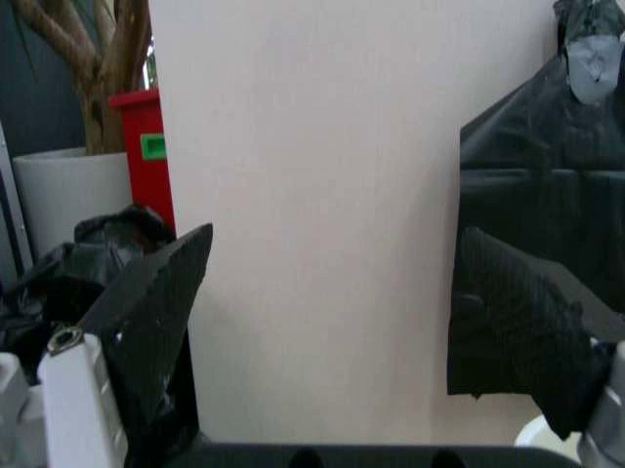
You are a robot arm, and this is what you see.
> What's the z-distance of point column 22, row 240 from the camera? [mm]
695 mm
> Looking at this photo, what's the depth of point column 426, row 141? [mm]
459 mm
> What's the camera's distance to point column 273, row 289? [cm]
52.4 cm
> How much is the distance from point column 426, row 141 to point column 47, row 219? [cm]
80.2 cm
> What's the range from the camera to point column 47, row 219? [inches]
27.7 in
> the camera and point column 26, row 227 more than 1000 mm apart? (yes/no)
No
